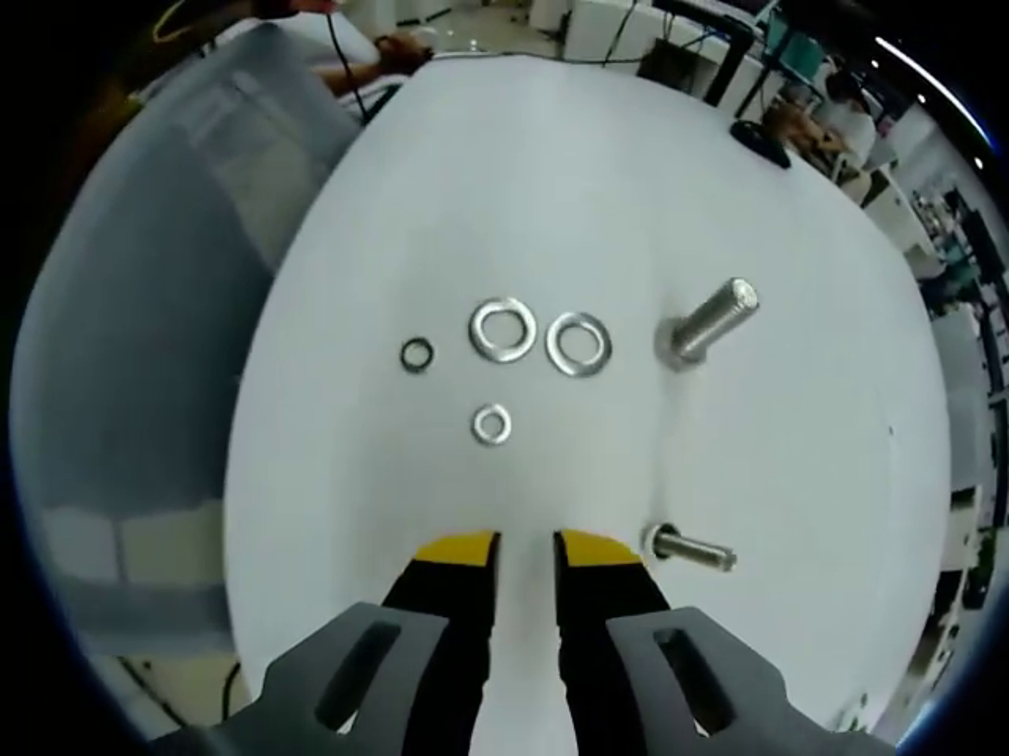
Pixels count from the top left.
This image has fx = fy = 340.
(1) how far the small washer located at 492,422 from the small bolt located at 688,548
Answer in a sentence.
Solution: Going straight from the small washer located at 492,422 to the small bolt located at 688,548 covers 10.6 cm.
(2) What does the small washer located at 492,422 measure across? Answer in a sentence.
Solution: The true width of the small washer located at 492,422 is 1.9 cm.
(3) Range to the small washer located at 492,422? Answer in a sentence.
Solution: The small washer located at 492,422 is at a depth of 15.7 cm.
